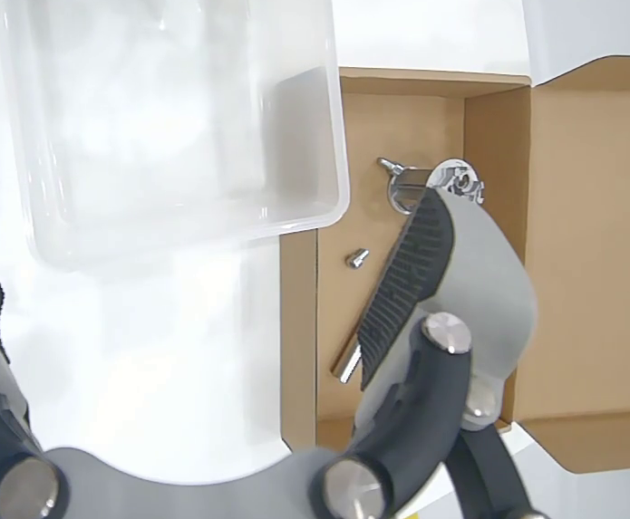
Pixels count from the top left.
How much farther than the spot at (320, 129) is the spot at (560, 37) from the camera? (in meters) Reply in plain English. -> By about 0.920 m.
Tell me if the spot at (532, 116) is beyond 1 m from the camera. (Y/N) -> N
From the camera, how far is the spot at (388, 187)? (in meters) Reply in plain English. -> Somewhere near 0.426 m.
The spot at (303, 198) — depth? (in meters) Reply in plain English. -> 0.320 m from the camera.
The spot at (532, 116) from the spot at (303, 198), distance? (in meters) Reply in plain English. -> About 0.228 m apart.
